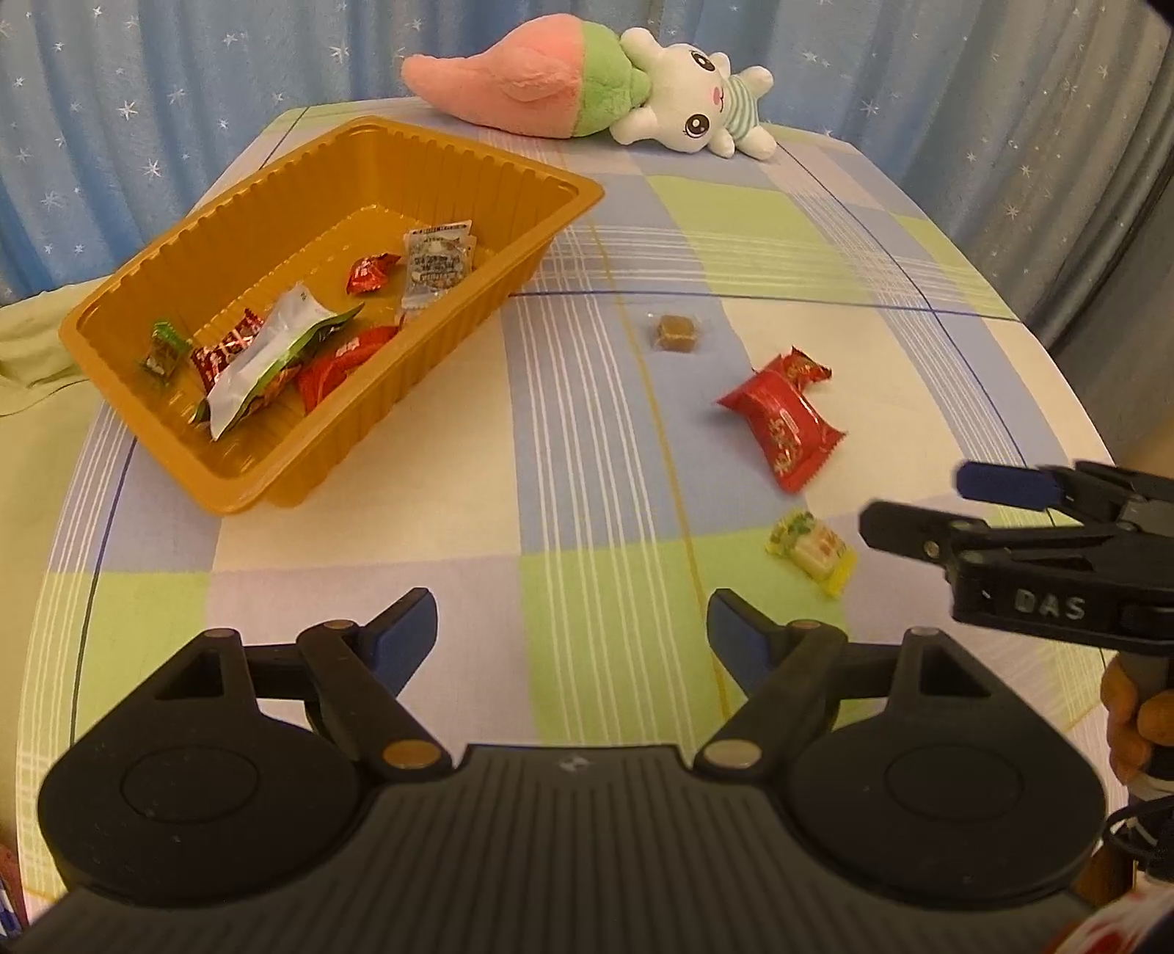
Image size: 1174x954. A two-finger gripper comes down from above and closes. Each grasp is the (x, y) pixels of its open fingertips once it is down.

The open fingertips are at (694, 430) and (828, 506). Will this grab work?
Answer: No

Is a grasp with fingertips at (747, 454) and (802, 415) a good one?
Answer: Yes

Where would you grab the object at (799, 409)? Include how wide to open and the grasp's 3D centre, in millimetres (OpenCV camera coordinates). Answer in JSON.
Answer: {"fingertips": [[721, 379], [837, 492]], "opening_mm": 89, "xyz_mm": [109, -16, 276]}

